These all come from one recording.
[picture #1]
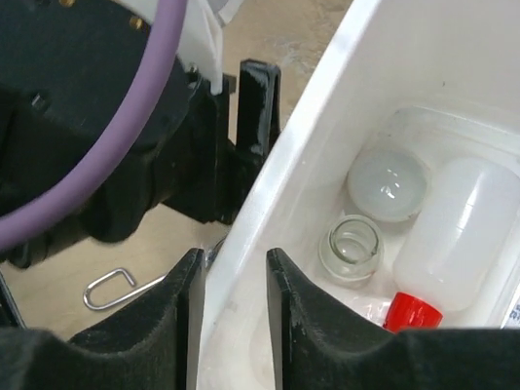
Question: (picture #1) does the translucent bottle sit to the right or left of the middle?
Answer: right

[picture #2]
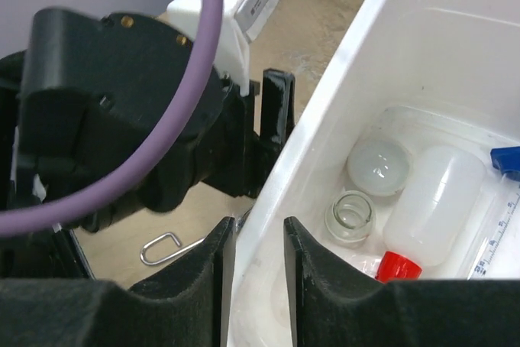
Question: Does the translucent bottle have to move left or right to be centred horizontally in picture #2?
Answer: left

